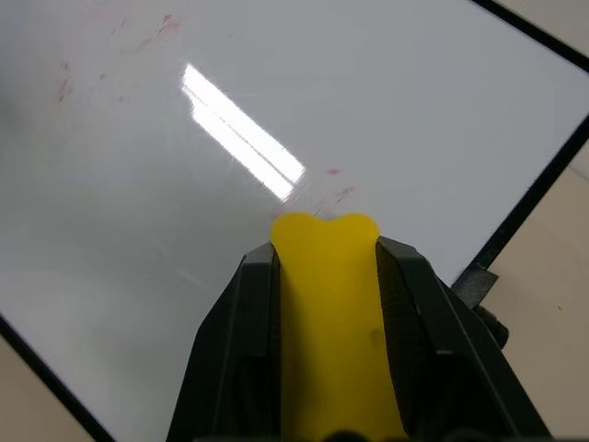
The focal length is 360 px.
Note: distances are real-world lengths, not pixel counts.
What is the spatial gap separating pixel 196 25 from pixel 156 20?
0.054ft

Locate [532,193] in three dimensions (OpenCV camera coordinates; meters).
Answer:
(0.081, -0.009, 0.120)

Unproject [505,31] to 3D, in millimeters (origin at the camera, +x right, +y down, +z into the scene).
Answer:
(79, -69, 132)

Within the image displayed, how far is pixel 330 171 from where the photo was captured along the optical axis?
5.12 inches

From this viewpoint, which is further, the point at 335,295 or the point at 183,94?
the point at 183,94

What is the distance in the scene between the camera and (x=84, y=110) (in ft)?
0.455

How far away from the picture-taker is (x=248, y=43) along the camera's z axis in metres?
0.139

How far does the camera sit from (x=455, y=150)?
126 millimetres

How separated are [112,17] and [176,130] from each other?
2.27 inches

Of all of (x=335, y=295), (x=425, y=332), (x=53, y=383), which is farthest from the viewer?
(x=53, y=383)

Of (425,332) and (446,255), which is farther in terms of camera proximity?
(446,255)

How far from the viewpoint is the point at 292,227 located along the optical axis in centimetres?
9.8

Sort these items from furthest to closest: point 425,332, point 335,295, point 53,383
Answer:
point 53,383
point 335,295
point 425,332

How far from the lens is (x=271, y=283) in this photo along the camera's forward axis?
77 millimetres

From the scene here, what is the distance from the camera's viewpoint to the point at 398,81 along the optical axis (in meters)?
0.133

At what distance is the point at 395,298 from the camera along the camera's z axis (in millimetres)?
80

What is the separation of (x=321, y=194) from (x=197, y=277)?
5.2 centimetres

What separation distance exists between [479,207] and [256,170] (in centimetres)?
7.7

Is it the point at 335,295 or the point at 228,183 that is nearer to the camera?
the point at 335,295

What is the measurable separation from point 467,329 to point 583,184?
9.3cm

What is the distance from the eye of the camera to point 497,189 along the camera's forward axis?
0.394 ft

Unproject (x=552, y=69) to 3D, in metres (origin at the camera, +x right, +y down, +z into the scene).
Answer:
(0.093, -0.053, 0.127)

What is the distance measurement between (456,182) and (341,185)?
0.128 feet
